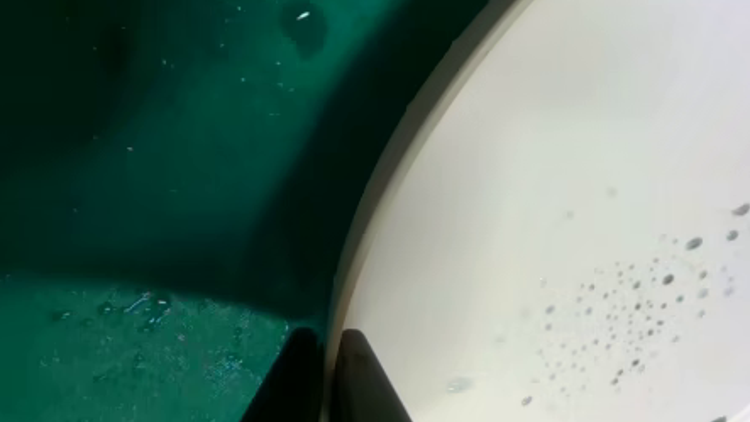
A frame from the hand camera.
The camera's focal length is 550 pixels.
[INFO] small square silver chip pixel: Not in frame.
